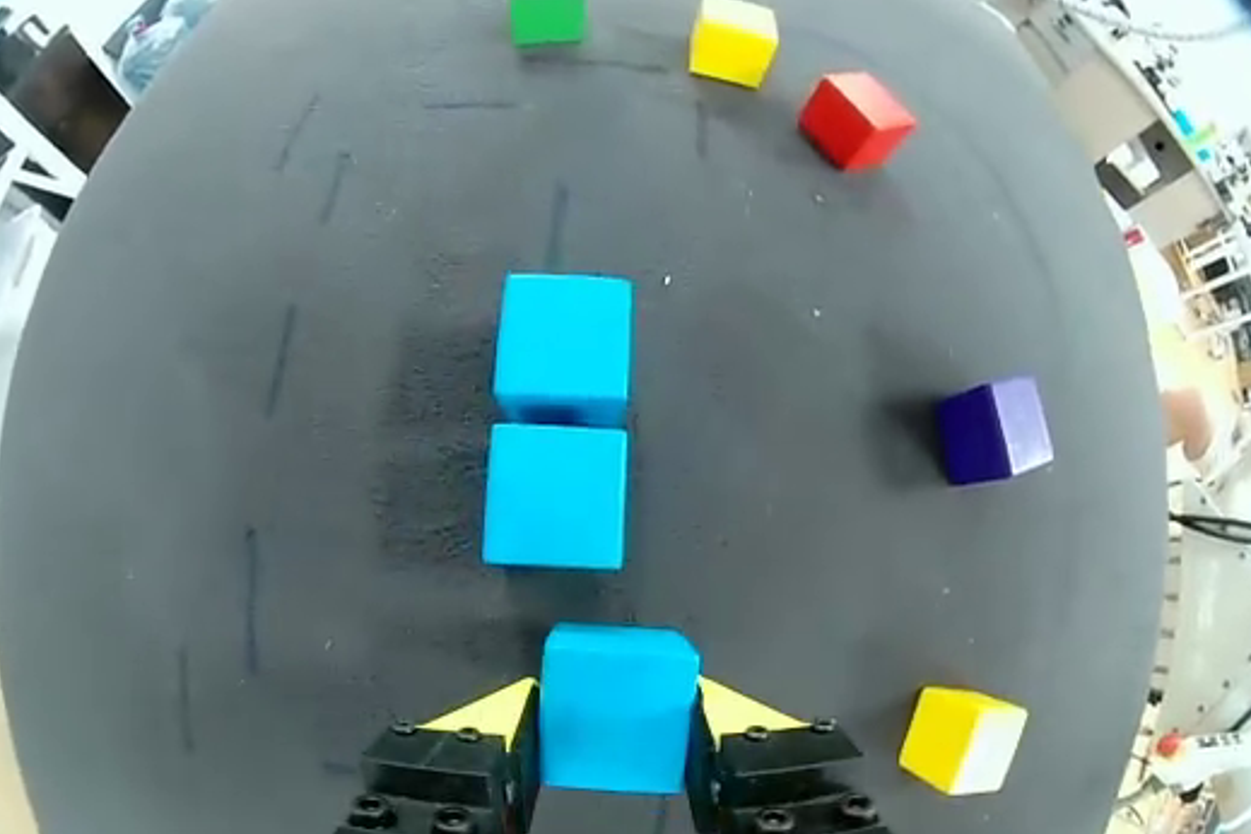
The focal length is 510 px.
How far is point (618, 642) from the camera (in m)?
0.101
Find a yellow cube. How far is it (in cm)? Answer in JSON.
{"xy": [960, 746], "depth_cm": 11.5}
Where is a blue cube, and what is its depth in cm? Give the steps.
Position in the image: (565, 331)
Endpoints: (497, 350), (630, 350)
Size in the image = 630 - 497 = 133 px
True size ≈ 3.0 cm
Depth = focal length * true size / size in the image = 510 * 3.0 / 133 = 11.5 cm
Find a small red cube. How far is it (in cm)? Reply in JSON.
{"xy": [854, 121], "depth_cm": 13.3}
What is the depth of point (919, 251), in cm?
15.8
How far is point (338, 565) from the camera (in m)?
0.129
